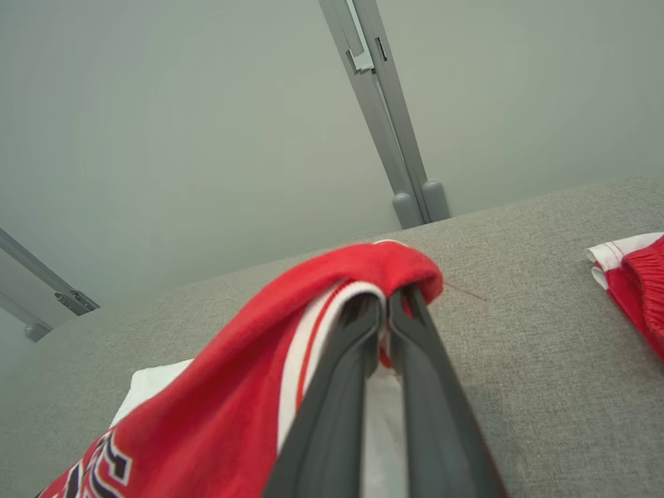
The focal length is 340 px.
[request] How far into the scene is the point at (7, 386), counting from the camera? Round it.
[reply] Estimated at 43 cm.
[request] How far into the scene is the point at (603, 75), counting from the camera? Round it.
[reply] Estimated at 43 cm.
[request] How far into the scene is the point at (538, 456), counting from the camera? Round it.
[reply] Estimated at 15 cm.
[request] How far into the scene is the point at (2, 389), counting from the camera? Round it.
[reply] Estimated at 43 cm.
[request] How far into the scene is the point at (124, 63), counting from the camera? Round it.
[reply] Estimated at 54 cm.
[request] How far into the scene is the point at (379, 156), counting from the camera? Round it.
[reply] Estimated at 58 cm.
